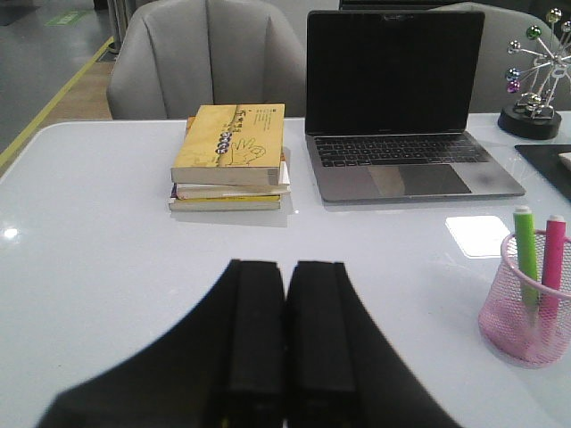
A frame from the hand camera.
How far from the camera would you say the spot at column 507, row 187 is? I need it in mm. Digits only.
657
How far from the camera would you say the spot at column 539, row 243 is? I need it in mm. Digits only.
427
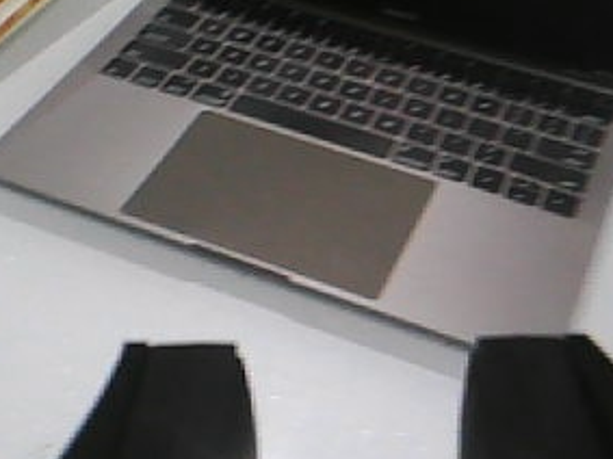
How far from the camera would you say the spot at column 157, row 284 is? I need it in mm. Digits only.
504
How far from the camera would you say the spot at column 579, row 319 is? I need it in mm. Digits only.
493
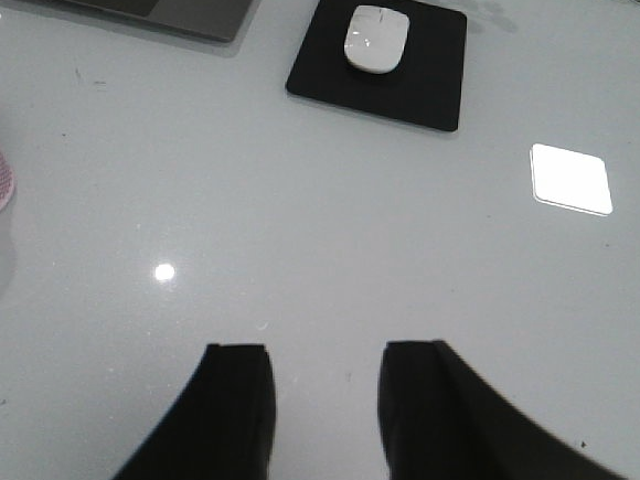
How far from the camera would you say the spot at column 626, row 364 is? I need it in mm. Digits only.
379
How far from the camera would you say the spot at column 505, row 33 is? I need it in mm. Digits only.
613
